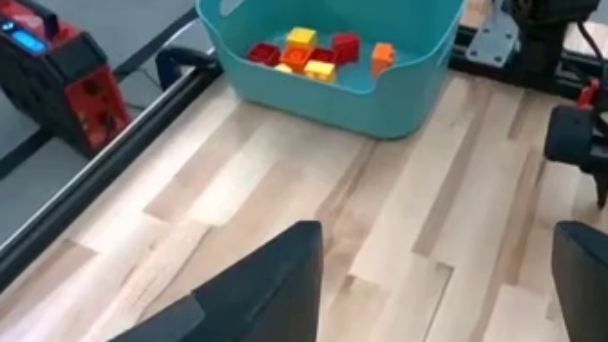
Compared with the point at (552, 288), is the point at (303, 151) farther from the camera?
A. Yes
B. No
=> A. Yes
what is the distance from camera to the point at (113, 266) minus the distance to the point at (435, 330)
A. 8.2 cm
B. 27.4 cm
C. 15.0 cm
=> A. 8.2 cm
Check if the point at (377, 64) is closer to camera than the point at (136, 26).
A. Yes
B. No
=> A. Yes
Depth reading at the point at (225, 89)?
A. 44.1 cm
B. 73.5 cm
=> B. 73.5 cm
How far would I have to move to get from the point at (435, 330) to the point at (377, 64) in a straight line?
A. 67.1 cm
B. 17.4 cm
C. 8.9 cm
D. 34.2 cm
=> D. 34.2 cm
